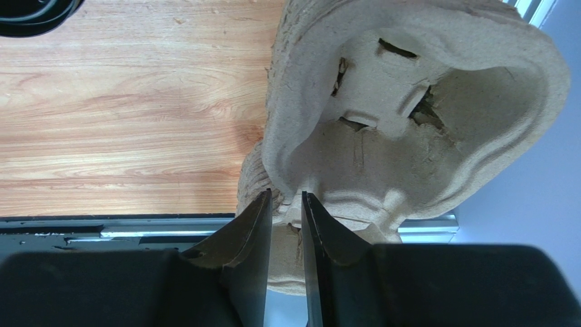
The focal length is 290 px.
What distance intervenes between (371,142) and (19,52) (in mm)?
249

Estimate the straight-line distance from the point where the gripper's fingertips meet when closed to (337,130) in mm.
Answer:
64

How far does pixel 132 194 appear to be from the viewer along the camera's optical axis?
32.5 cm

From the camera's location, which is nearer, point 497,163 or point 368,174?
point 497,163

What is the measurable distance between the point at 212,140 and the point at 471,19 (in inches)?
8.45

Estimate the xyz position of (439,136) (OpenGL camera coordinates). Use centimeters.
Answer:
(8.2, 1.4, -15.7)

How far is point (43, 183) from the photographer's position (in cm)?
31.0

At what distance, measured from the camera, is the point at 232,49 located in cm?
20.1

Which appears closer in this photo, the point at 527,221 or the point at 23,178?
the point at 527,221

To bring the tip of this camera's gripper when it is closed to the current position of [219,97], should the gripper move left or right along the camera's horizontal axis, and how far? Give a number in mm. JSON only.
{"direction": "left", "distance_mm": 53}

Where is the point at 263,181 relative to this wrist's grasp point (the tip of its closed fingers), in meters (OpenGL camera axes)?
(-0.014, 0.005, -0.035)

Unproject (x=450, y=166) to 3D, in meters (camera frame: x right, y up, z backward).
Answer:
(0.083, -0.002, -0.148)

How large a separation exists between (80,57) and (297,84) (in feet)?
0.607

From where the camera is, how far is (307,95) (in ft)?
0.371

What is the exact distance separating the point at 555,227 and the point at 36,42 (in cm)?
40.2

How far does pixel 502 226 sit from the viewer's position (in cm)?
28.8

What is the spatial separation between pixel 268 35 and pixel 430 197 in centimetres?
14.1

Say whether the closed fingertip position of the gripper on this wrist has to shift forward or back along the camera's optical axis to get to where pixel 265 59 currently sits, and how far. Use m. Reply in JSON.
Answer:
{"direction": "forward", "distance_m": 0.056}

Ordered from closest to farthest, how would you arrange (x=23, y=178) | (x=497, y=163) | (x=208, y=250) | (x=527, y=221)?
(x=208, y=250) → (x=497, y=163) → (x=527, y=221) → (x=23, y=178)

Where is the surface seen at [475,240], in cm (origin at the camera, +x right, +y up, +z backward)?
(21.8, -9.1, -33.5)

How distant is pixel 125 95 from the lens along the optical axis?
0.752ft

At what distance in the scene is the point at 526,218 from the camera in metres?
0.254

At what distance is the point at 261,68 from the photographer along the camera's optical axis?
0.692 ft

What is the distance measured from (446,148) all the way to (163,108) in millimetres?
207

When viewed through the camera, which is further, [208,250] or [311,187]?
[311,187]

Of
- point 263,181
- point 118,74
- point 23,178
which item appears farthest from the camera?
point 23,178

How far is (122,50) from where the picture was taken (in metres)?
0.202
